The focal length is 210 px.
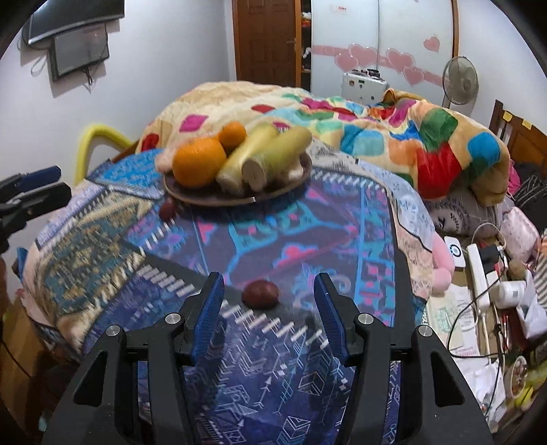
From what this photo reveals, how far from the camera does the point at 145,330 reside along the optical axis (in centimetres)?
6.9

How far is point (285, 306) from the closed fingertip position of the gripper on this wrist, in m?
0.028

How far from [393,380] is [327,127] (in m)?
0.561

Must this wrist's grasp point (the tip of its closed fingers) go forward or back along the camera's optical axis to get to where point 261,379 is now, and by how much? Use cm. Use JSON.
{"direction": "back", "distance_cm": 2.4}

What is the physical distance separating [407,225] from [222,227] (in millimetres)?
382

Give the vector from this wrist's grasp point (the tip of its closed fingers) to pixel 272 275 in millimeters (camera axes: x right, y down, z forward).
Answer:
(3, 1, 36)

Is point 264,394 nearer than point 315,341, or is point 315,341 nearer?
point 264,394

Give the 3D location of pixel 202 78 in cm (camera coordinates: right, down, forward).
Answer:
(-69.2, -158.8, 177.4)

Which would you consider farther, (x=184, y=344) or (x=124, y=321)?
(x=124, y=321)

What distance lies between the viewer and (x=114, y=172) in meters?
0.334

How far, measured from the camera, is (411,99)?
22.38 inches

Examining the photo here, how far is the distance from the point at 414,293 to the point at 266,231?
11.69 inches

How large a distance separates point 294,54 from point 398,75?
1.236m

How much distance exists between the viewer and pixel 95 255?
0.583 ft

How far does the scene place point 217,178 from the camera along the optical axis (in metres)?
0.217

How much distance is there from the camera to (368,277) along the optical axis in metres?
0.155

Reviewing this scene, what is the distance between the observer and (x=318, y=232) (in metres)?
0.197

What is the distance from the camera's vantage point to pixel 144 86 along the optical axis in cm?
113.8

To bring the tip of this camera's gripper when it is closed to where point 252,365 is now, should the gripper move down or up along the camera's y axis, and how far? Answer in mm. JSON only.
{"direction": "down", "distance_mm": 50}

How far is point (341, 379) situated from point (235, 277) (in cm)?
11.0

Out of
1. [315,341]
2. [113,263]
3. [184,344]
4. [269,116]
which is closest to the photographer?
[184,344]

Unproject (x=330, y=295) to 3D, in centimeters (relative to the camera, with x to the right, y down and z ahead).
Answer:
(3.0, 3.2, 9.3)

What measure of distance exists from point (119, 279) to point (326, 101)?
3.341 feet

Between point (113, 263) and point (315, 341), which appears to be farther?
point (113, 263)

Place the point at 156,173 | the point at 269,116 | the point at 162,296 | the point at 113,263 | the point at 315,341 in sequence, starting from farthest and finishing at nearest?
the point at 269,116
the point at 156,173
the point at 113,263
the point at 162,296
the point at 315,341

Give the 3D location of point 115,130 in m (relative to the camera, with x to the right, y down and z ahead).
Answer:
(-1.007, -0.637, 1.026)

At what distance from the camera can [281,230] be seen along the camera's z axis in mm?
200
